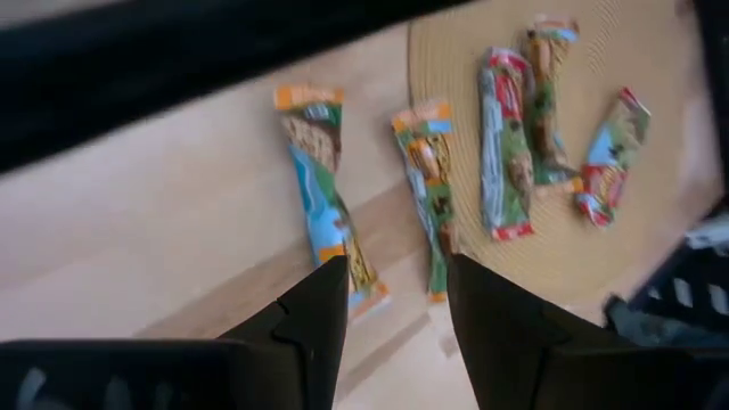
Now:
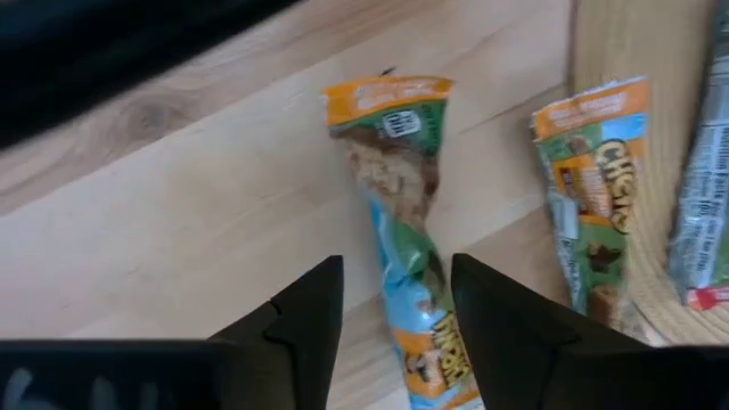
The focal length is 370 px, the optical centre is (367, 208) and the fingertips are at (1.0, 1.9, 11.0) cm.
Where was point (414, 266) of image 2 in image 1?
[330, 198]
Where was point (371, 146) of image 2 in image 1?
[303, 121]
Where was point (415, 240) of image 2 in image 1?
[329, 180]
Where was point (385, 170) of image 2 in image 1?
[311, 135]
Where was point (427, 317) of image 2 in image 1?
[339, 232]
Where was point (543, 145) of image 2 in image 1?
[399, 135]
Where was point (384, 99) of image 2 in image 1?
[308, 97]
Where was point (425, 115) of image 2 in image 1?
[331, 108]
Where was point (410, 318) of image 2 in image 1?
[328, 234]
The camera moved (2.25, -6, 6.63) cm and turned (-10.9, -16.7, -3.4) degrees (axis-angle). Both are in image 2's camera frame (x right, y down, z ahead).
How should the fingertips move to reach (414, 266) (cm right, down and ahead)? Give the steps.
Match in image 1: (330, 198)
Lens distortion: small
With the camera's turn undone = (330, 198) rotated by (10.9, 16.7, 3.4) degrees = (442, 126)
Disparity in y = 126 - 266 = -140 px
Pixels from centre = 126 - 208 = -82 px
Depth = (focal length * move down - pixels from centre * move ahead) / disparity = (370 * (-6) - (-82) * 6.63) / (-140) = (-2220 - (-543.66)) / (-140) = -1676.34 / (-140) = 12.0 cm
Right of the camera = (x - centre x) * depth / focal length = (414 - 367) * 12.0 / 370 = 1.5 cm
Down from the camera = (y - centre y) * depth / focal length = (266 - 208) * 12.0 / 370 = 1.9 cm
From the fingertips = (right, down, depth) - fingertips = (1.5, 1.9, 12.0) - (1.0, 1.9, 11.0) = (0.5, 0.0, 1.0) cm
If I closed now, would that point be between the fingertips? maybe
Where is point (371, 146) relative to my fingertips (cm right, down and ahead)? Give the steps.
Match in image 1: (303, 121)
Lens distortion: small
With the camera's turn undone = (303, 121) rotated by (10.9, 16.7, 3.4) degrees = (419, 42)
Disparity in y = 42 - 146 = -104 px
Pixels from centre = 42 - 208 = -166 px
Depth = (focal length * move down - pixels from centre * move ahead) / disparity = (370 * (-6) - (-166) * 6.63) / (-104) = (-2220 - (-1100.58)) / (-104) = -1119.42 / (-104) = 10.8 cm
Right of the camera = (x - centre x) * depth / focal length = (371 - 367) * 10.8 / 370 = 0.1 cm
Down from the camera = (y - centre y) * depth / focal length = (146 - 208) * 10.8 / 370 = -1.8 cm
From the fingertips = (right, down, depth) - fingertips = (0.1, -1.8, 10.8) - (1.0, 1.9, 11.0) = (-0.9, -3.7, -0.2) cm
If I closed now, would that point be between the fingertips? no
